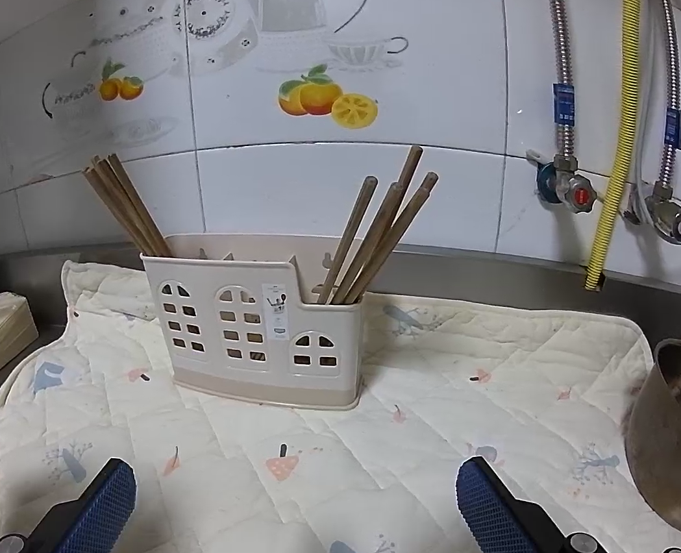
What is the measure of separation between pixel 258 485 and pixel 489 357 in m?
0.273

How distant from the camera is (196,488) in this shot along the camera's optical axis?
25.7 cm

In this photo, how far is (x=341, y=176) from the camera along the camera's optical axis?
1.349ft

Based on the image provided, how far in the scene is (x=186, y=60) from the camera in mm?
373

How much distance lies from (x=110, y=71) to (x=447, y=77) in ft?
1.240

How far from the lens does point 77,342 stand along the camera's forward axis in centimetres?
42.4

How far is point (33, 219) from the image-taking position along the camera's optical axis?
0.470 m

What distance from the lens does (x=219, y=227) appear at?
1.475ft

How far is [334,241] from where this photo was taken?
347 millimetres

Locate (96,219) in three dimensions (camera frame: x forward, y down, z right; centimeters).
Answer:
(46.2, -9.1, -32.1)

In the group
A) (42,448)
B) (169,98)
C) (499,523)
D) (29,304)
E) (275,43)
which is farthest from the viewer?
(29,304)

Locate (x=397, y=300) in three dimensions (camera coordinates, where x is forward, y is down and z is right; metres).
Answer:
(0.420, 0.024, 0.060)

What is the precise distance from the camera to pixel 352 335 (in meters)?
0.321

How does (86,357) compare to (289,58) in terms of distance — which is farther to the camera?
(86,357)

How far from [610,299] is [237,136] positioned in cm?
45.4

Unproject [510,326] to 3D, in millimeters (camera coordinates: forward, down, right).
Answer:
(405, 47, 186)

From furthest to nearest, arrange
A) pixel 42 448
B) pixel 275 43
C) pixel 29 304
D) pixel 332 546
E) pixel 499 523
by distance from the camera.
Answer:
pixel 29 304, pixel 275 43, pixel 42 448, pixel 332 546, pixel 499 523

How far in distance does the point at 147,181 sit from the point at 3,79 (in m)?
0.324

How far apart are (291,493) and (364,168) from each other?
31.2cm

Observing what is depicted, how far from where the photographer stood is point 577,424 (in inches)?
12.73

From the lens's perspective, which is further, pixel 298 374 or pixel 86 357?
pixel 86 357

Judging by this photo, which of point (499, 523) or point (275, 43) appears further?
point (275, 43)

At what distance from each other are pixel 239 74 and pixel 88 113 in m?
0.207
